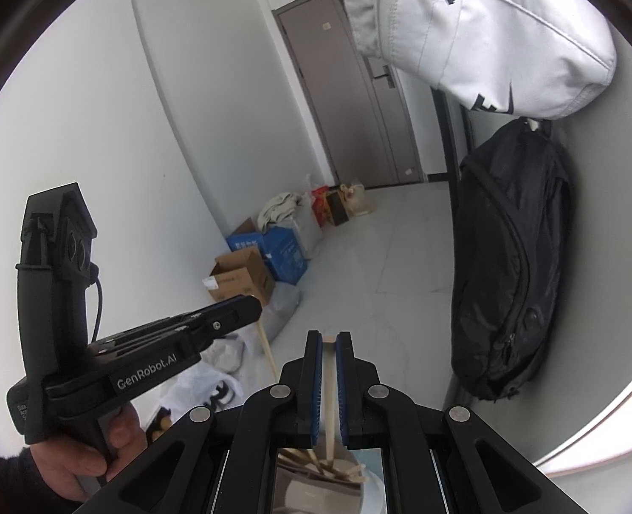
Point (133, 115) closer than point (487, 130)? True or false?
false
Please compute the straight-line distance between point (331, 213) and point (133, 115).
They're about 1449 mm apart.
Calculate the distance from point (433, 227) to point (461, 95).
The distance is about 1443 mm.
How much farther than point (433, 227) is point (331, 213) from the camera?
Roughly 403 mm.
How much distance separates the camera from point (432, 383)?
About 723 mm.
Which one's nearer, point (461, 95) or point (233, 373)?
Point (461, 95) sits closer.
Between point (487, 130) and point (233, 373), how far is it?
Estimated: 1374 mm.
